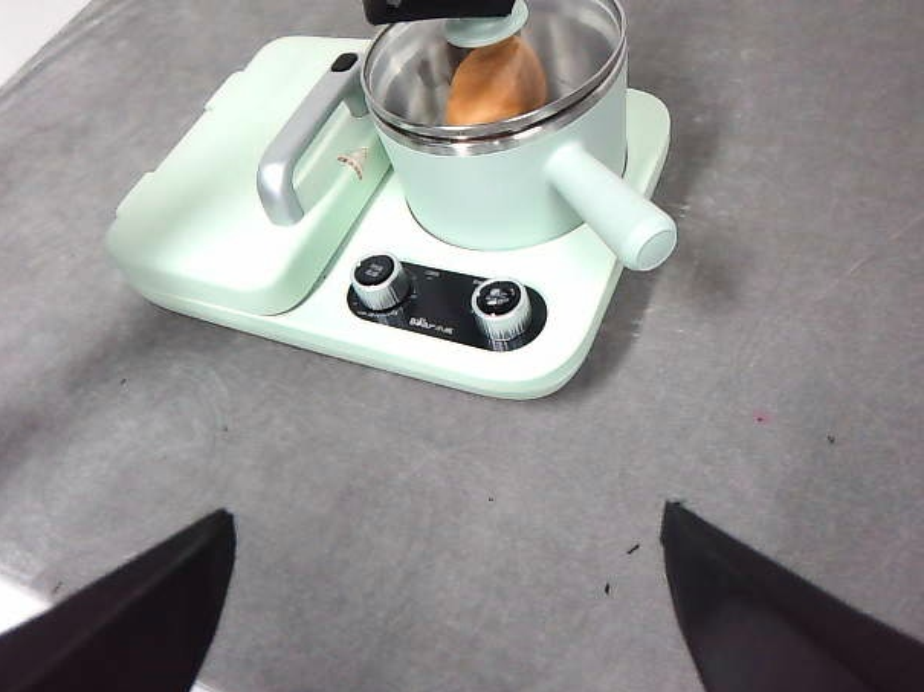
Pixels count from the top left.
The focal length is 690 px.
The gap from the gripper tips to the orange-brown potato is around 34 centimetres.
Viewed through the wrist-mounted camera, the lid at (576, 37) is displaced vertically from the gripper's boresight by 11 centimetres up.
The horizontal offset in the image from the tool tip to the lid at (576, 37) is 8 centimetres to the right.
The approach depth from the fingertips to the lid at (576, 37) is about 37 centimetres.
